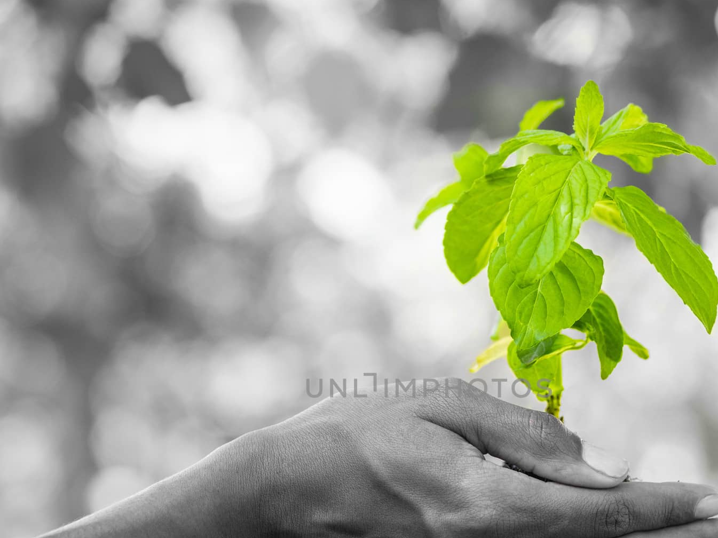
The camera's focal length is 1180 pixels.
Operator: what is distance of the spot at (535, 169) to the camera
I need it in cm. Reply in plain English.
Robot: In this image, the depth of the spot at (535, 169) is roughly 41.1 cm.
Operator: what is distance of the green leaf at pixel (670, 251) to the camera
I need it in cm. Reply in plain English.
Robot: In this image, the depth of the green leaf at pixel (670, 251) is roughly 42.3 cm.
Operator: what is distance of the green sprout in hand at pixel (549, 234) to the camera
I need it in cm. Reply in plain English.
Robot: In this image, the depth of the green sprout in hand at pixel (549, 234) is roughly 40.6 cm.
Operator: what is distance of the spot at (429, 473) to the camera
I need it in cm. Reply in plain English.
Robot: In this image, the depth of the spot at (429, 473) is roughly 41.8 cm.
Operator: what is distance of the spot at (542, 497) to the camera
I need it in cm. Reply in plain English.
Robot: In this image, the depth of the spot at (542, 497) is roughly 42.4 cm.
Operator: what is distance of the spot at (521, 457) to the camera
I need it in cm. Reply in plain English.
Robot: In this image, the depth of the spot at (521, 457) is roughly 43.5 cm.
